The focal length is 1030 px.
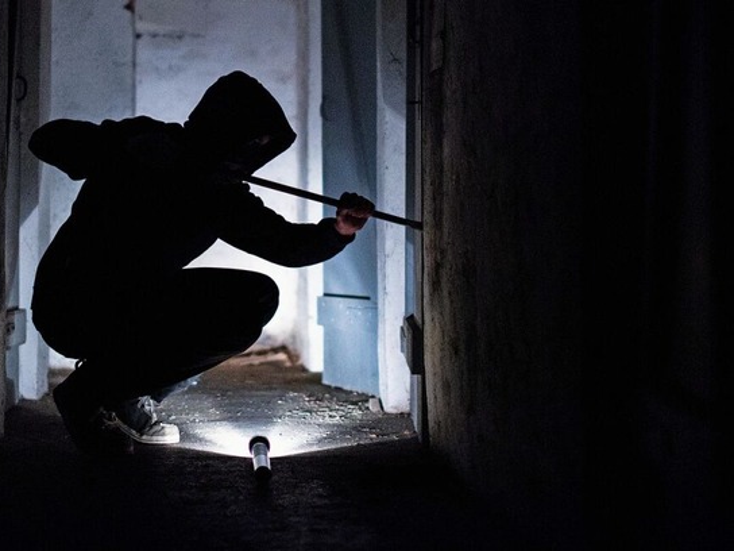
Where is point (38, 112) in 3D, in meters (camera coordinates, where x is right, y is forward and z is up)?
(-1.67, 5.25, 0.83)

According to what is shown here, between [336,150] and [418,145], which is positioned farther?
[336,150]

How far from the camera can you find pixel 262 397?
5405 mm

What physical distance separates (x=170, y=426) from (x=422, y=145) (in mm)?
1516

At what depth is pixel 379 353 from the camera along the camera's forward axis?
507 cm

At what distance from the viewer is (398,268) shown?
4967mm

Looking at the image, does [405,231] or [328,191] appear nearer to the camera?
[405,231]

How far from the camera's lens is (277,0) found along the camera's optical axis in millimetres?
7094

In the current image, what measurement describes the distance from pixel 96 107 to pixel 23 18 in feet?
5.67

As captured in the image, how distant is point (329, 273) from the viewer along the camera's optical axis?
229 inches

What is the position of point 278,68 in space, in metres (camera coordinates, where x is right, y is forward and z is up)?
(-0.61, 7.10, 1.43)

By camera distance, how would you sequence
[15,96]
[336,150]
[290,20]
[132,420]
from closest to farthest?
[132,420], [15,96], [336,150], [290,20]

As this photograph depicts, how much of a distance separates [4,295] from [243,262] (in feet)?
10.3

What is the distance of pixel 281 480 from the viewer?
350 centimetres

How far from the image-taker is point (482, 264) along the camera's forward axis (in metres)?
3.01

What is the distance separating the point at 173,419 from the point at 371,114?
1.88 meters

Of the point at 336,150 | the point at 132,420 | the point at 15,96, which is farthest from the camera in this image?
the point at 336,150

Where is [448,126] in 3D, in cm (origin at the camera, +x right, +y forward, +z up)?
(28, 352, 51)

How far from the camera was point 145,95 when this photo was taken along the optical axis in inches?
276

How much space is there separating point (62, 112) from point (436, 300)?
3.80 metres

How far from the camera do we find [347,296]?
5670 mm

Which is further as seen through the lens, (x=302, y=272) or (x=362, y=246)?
(x=302, y=272)

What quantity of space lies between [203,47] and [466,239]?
4359 millimetres
